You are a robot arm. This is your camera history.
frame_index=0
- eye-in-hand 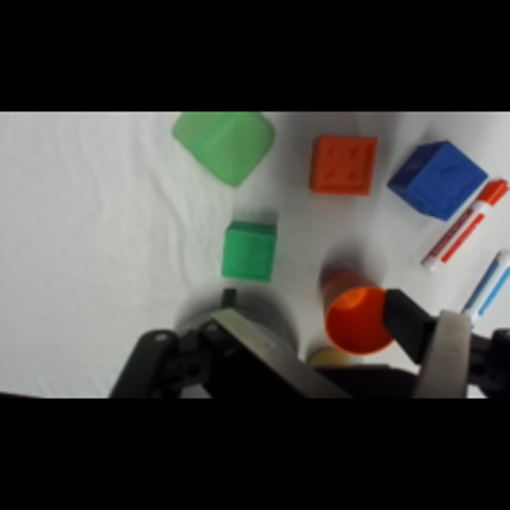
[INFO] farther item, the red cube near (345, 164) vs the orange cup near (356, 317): the orange cup
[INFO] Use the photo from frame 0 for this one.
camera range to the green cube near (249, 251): 30.3 centimetres
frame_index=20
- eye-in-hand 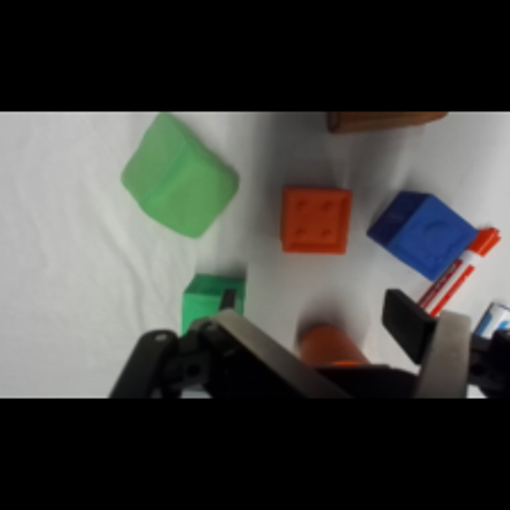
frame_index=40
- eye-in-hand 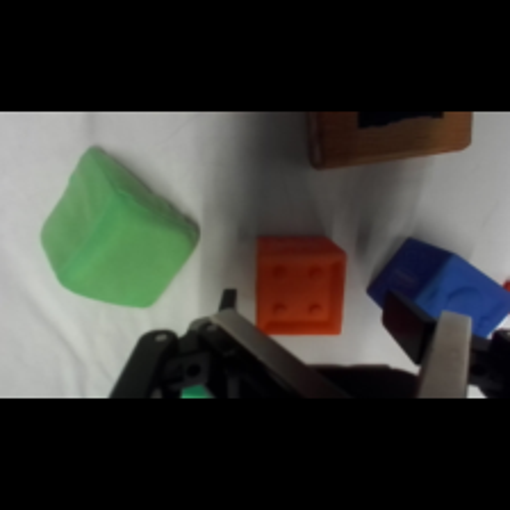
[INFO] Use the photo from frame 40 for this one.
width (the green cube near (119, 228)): 9.3 centimetres
